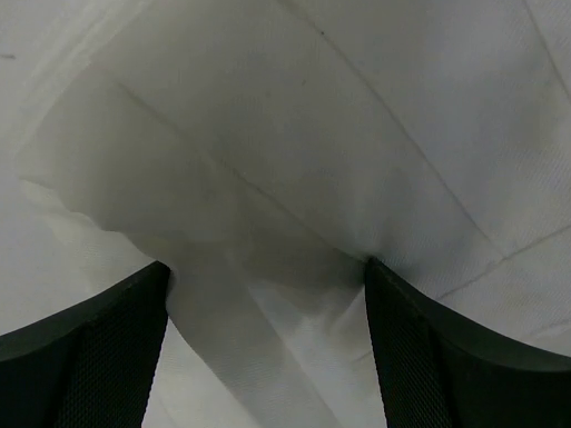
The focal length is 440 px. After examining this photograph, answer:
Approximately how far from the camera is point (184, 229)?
13.8cm

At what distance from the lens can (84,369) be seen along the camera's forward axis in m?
0.083

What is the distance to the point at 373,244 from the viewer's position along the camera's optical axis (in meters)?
0.140

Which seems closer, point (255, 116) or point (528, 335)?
point (255, 116)

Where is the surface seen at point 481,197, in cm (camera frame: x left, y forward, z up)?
(-6.0, 13.3, 0.5)

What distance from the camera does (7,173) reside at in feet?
0.454

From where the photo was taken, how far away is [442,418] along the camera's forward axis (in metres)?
0.074

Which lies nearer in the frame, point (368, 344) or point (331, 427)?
point (368, 344)

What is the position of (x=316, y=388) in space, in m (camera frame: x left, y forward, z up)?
(-0.012, 0.172, -0.069)

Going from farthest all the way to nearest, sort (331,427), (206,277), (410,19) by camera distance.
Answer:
(331,427)
(206,277)
(410,19)

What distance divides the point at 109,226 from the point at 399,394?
0.101 m

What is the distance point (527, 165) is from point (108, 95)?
12.5 centimetres

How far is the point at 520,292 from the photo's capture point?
148 mm

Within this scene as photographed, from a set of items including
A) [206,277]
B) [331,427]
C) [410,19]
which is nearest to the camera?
[410,19]

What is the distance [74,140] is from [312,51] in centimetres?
7.7

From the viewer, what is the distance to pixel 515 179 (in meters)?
0.131

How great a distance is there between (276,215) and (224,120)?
0.032 metres

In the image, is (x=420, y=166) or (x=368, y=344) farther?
(x=368, y=344)

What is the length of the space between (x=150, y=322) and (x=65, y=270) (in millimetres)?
53

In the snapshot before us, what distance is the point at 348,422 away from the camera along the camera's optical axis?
0.183 meters

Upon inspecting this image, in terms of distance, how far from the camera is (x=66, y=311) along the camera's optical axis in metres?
0.097

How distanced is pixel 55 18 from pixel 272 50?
6.0 cm

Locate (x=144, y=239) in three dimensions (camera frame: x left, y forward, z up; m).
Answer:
(0.046, 0.142, -0.008)
